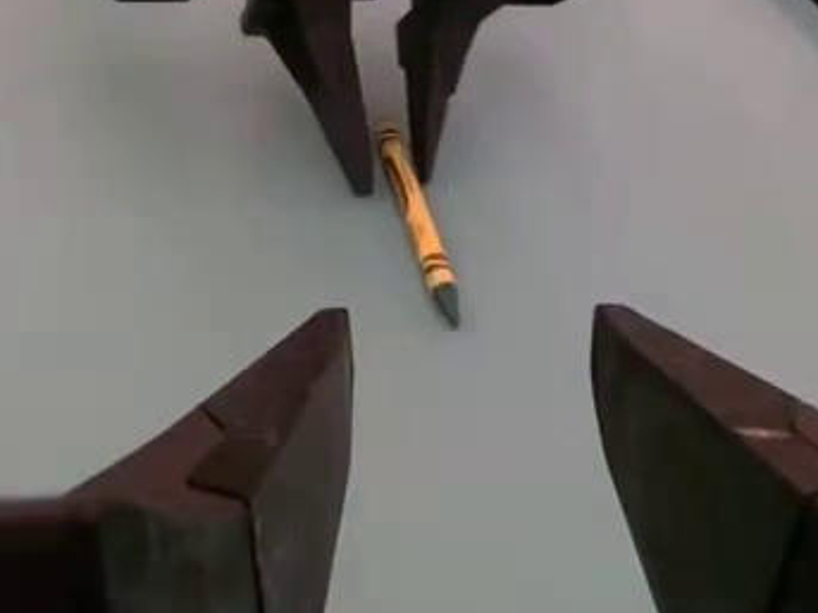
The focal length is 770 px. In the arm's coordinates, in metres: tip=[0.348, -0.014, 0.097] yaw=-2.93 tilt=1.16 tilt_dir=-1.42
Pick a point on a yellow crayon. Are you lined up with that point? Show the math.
Yellow crayon: at (430, 251)
Going straight down, the gripper lands at: (379, 611)
Offset right in the image ≈ 0.012 m
Offset up in the image ≈ 0.107 m
Image right, in the arm's axes = (cos(yaw), sin(yaw)) = (cos(-2.93), sin(-2.93)) = (-0.978, -0.210)
Image up, in the arm's axes = (-sin(yaw), cos(yaw)) = (0.210, -0.978)
Move = offset right · image right + offset up · image up = 0.012 · (-0.978, -0.210) + 0.107 · (0.210, -0.978) = (0.011, -0.107) m
Target = tip + move = (0.348, -0.014) + (0.011, -0.107) = (0.359, -0.121) m
Length of the move = √(0.011² + (-0.107)²) = 0.108 m
Lined up (within 0.02 m)? 0.108 ≥ 0.02, so no
